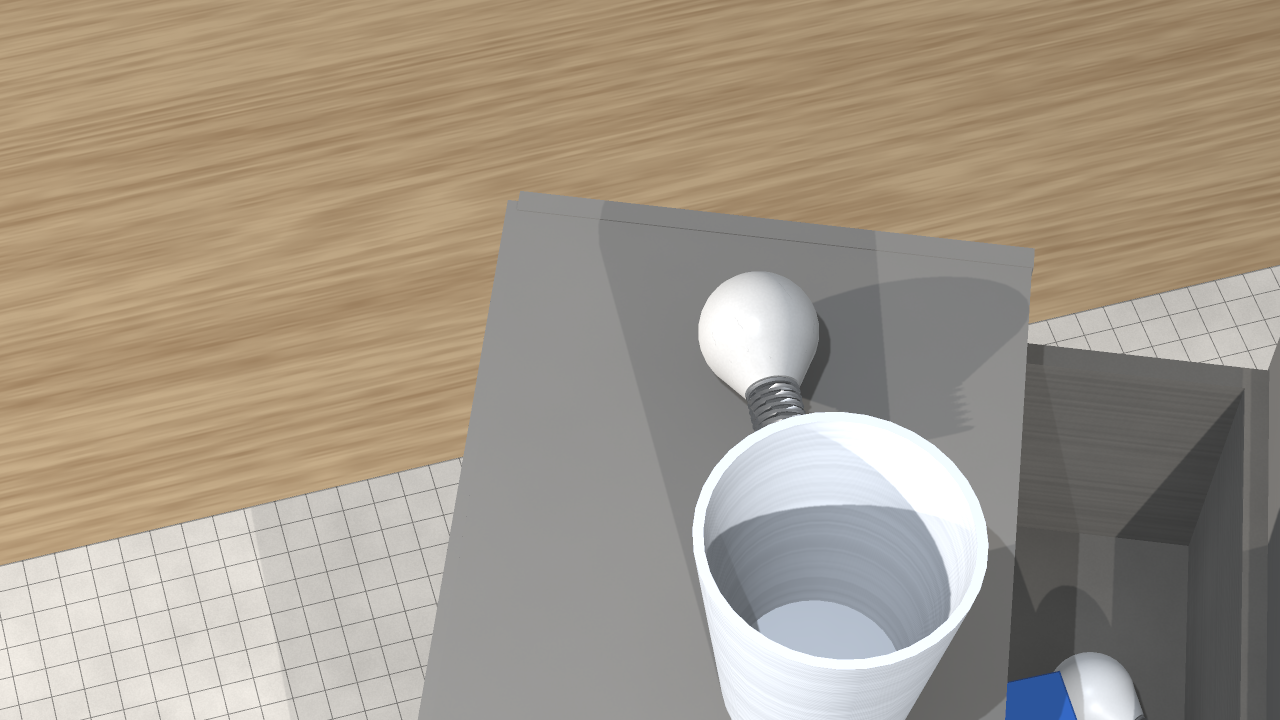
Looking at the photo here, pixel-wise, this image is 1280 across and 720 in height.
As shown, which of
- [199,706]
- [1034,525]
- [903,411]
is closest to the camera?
[903,411]

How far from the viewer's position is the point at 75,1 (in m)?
2.695

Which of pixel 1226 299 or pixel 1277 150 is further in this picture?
pixel 1277 150

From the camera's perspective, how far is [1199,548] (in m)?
1.088

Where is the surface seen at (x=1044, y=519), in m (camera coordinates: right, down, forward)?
(0.144, 0.057, 1.112)

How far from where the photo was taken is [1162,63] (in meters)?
2.692

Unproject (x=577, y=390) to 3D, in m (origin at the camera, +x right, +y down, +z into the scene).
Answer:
(-0.020, 0.010, 0.978)

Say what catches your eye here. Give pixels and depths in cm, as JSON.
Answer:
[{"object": "cup", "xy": [834, 567], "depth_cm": 92.3}]

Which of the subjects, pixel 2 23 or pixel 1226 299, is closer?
pixel 1226 299

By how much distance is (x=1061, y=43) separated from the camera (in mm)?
2701

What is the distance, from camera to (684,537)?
0.951m

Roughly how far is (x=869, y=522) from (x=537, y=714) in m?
0.113

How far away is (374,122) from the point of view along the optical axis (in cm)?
263.3

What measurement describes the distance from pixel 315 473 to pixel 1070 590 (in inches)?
55.15

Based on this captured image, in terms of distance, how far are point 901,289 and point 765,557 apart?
0.428ft

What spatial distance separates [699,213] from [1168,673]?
238mm

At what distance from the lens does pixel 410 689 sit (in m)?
1.405

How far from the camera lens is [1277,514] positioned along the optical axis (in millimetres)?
984
